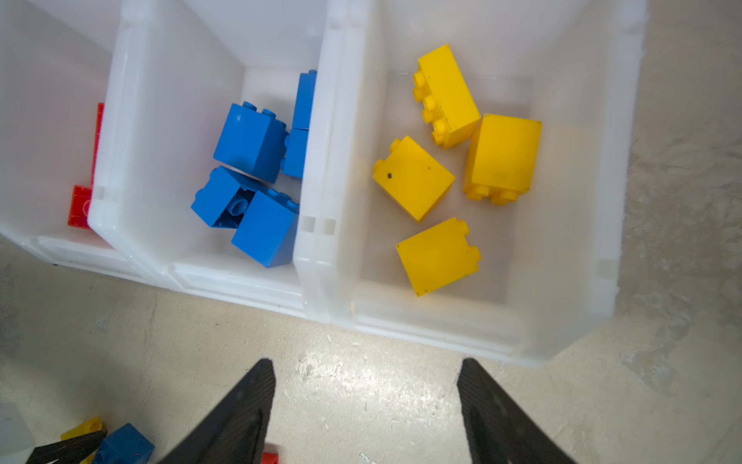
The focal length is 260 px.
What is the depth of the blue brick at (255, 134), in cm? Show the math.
Real size ≈ 4.3 cm
Edges: (242, 171), (265, 109)
Size in the image = √((265 - 242)² + (171 - 109)²) = 66 px
Distance = focal length · real size / size in the image = 260 · 4.3 / 66 = 16.9 cm
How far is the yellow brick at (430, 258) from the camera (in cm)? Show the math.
Real size ≈ 3.9 cm
Edges: (405, 270), (467, 243)
Size in the image = √((467 - 405)² + (270 - 243)²) = 68 px
Distance = focal length · real size / size in the image = 260 · 3.9 / 68 = 14.9 cm
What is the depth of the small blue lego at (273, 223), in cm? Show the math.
Real size ≈ 4.5 cm
Edges: (257, 260), (286, 195)
Size in the image = √((286 - 257)² + (260 - 195)²) = 71 px
Distance = focal length · real size / size in the image = 260 · 4.5 / 71 = 16.5 cm
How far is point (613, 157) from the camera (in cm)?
10.1
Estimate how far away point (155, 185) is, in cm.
15.5
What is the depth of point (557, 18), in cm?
13.0
